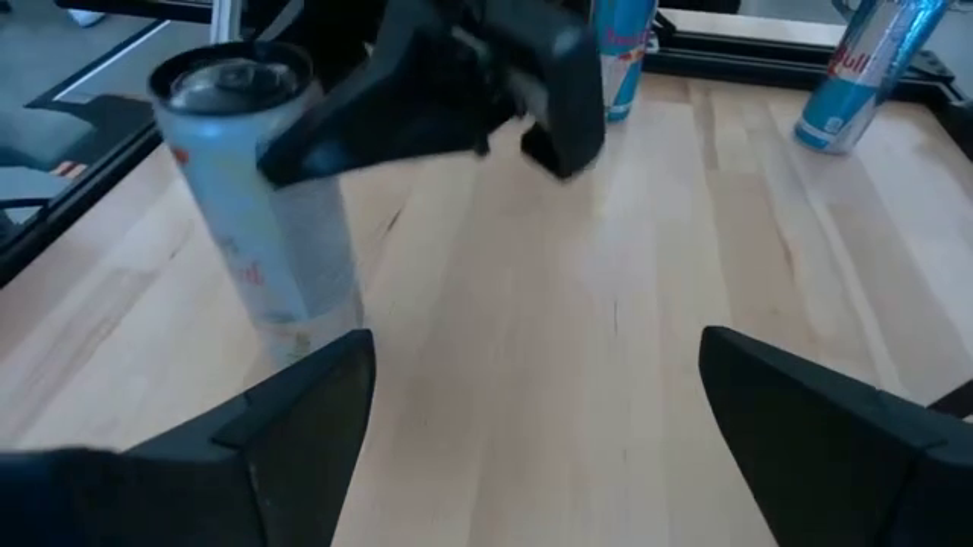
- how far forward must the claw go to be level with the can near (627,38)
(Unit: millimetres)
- 346 millimetres
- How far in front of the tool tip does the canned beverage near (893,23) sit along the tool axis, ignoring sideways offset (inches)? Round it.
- 12 inches
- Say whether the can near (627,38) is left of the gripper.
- no
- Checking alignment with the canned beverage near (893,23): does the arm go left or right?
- right
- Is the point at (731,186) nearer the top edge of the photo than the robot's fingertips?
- yes
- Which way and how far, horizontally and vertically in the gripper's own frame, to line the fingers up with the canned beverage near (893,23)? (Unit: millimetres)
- right 289 millimetres, up 100 millimetres
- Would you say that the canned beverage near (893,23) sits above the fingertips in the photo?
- yes
